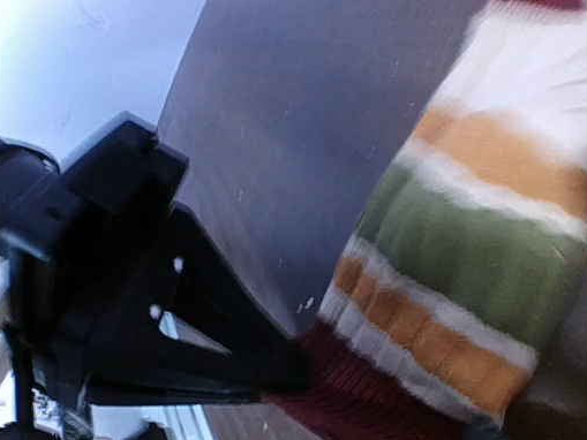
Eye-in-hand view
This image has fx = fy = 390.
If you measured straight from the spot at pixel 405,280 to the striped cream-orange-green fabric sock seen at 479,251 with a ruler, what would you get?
roughly 1.0 in
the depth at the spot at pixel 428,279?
Maybe 4.3 in.
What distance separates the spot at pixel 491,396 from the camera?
That's 3.4 in.
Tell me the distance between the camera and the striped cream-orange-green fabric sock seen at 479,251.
3.8 in, roughly.
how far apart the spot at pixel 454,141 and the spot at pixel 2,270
Somewhere around 5.3 in.
